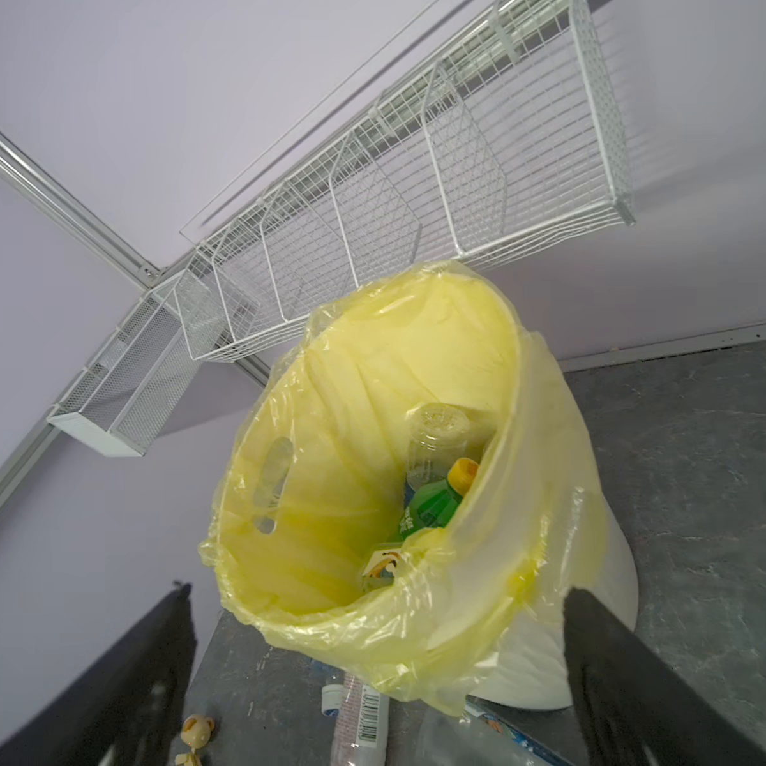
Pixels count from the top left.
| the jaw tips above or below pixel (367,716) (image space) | Above. |
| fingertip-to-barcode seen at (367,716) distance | 435 mm. |
